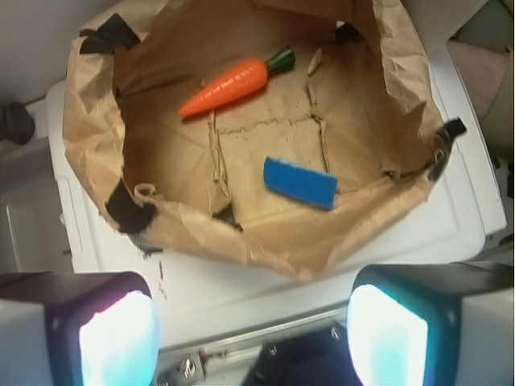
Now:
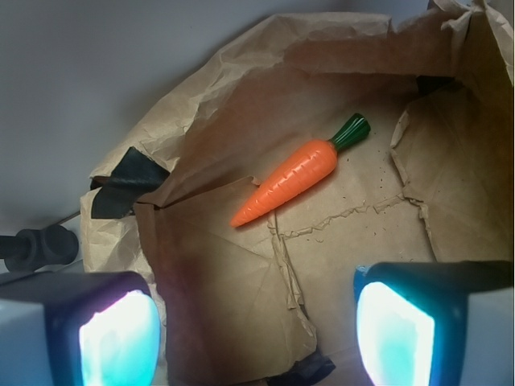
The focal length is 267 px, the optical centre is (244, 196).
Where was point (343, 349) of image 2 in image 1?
[250, 217]
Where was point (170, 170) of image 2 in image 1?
[141, 41]
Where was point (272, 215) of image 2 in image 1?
[212, 114]
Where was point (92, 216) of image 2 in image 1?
[81, 51]
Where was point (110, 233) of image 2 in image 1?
[93, 65]
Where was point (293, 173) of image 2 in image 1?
[233, 80]
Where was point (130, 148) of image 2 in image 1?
[115, 13]
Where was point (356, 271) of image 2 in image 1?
[267, 159]
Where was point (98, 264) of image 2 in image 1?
[80, 87]
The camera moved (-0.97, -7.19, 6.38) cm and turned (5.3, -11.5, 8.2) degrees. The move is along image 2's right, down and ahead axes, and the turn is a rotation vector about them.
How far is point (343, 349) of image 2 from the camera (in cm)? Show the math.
Match in image 1: (250, 217)
Lens distortion: too large to triangulate
Depth ≈ 18.7 cm
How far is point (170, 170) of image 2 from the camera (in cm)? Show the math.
Match in image 1: (141, 41)
Lens distortion: too large to triangulate
Depth ≈ 14.2 cm
